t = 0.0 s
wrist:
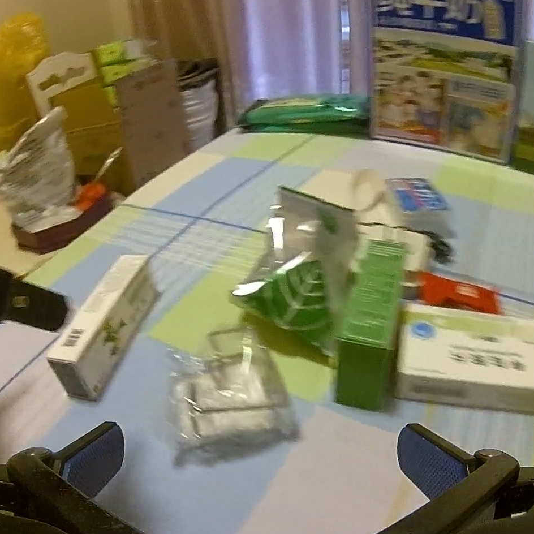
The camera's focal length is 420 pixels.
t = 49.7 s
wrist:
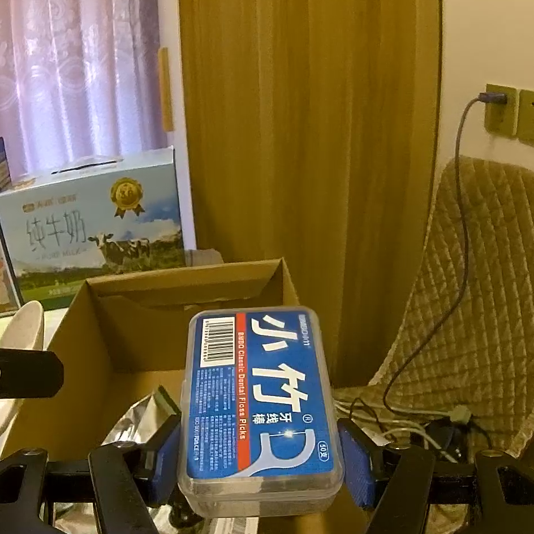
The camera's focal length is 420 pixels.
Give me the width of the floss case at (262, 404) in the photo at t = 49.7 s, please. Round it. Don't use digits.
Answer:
Five centimetres
